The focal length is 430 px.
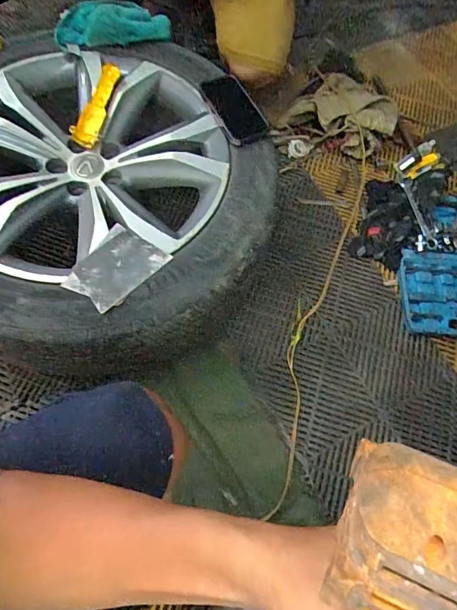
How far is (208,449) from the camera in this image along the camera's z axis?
846 mm

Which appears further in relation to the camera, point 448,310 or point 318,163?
point 318,163

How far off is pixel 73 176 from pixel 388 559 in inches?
31.90

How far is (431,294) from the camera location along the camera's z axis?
1.00 meters

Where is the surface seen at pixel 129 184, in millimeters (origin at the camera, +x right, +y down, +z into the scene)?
(-189, -231, 815)

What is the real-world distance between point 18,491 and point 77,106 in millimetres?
764

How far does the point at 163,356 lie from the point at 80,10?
68.2cm

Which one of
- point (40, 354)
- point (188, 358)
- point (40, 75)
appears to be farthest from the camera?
point (40, 75)

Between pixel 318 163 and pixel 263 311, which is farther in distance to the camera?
pixel 318 163

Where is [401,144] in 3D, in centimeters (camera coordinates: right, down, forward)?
(47.5, -44.1, 116.5)

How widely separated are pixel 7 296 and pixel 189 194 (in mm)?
367

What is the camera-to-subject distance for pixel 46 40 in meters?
0.86

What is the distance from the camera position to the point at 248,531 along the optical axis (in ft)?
0.84

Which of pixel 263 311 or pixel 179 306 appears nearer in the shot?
pixel 179 306

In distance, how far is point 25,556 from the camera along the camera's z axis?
29.3cm

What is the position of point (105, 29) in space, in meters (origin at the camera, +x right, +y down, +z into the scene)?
(-0.243, -0.545, 0.840)

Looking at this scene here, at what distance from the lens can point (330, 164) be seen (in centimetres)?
114.7

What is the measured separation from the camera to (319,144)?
1.15 m

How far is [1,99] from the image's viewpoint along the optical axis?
0.82 m

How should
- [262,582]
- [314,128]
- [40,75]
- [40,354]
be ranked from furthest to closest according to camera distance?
[314,128]
[40,75]
[40,354]
[262,582]

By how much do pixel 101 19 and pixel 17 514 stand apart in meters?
0.88

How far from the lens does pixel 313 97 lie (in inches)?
44.78

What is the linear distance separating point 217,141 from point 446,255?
2.018 ft
